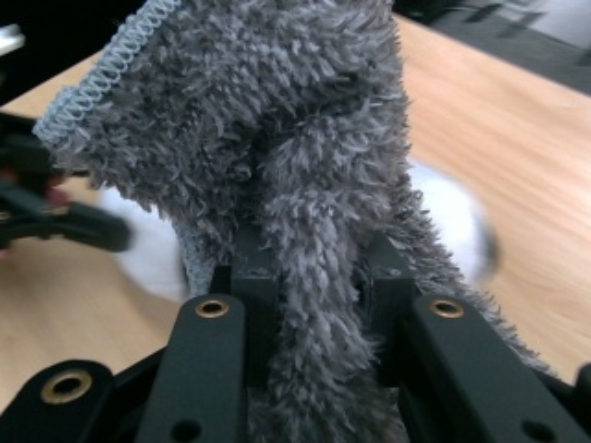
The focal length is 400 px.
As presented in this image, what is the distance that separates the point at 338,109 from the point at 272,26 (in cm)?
2.1

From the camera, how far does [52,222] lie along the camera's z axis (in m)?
0.204

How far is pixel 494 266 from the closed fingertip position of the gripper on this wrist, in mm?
211

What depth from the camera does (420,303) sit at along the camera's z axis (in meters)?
0.075

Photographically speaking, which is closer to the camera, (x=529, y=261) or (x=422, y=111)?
(x=529, y=261)

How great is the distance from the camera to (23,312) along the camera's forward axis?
0.282 metres

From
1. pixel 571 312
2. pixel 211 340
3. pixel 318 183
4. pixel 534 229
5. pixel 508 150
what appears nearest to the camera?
pixel 211 340

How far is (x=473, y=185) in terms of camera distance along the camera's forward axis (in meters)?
0.314

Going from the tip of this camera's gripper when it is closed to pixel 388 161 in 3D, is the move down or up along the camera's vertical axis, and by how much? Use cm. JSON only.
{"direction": "up", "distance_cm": 1.9}

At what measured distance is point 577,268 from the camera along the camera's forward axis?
27.2 cm

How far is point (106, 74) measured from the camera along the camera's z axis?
8.3cm

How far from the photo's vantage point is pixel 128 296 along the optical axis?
283 mm

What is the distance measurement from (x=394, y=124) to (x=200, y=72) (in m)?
0.042

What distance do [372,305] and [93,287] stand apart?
27.1 centimetres

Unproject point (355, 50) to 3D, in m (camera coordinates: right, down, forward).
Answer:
(0.012, -0.035, 0.082)

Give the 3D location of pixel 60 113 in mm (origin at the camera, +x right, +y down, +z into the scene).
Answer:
(-51, -24, 84)

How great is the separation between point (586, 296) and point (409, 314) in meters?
0.249

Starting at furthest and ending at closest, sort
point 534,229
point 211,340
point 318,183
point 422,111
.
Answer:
1. point 422,111
2. point 534,229
3. point 318,183
4. point 211,340

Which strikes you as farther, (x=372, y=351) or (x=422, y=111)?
(x=422, y=111)

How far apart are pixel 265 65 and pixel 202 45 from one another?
0.014m

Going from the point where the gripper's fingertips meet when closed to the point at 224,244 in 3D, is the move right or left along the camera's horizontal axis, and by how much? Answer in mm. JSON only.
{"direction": "left", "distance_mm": 19}

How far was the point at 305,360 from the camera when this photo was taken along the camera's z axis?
0.241 ft

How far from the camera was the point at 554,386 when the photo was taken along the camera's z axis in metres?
0.065

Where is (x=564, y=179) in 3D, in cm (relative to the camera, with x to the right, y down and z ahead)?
(20.1, -3.1, 31.1)

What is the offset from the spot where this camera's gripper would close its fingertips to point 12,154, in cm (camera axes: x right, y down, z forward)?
(-17.2, -4.7, 11.6)

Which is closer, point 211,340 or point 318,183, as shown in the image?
point 211,340
